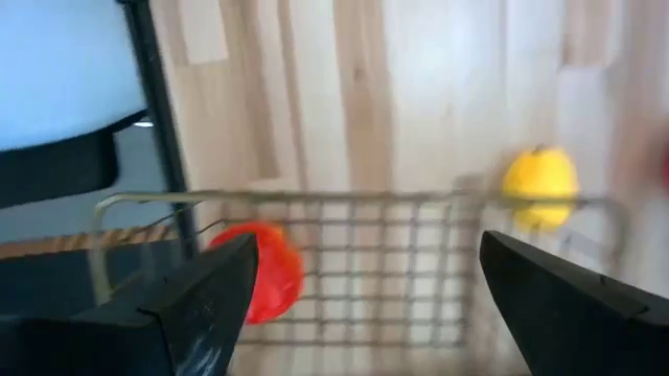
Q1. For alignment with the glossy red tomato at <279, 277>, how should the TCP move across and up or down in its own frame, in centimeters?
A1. left: 5 cm and down: 9 cm

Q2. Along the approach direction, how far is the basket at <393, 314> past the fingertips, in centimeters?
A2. 16 cm

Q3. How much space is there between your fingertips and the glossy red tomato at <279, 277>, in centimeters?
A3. 16 cm

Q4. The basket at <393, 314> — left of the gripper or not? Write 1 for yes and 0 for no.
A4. 0

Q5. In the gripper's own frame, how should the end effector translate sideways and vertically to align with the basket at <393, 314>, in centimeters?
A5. right: 4 cm and down: 17 cm

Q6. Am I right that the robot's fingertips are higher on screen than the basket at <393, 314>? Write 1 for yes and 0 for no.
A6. 1

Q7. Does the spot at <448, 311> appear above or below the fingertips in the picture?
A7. below

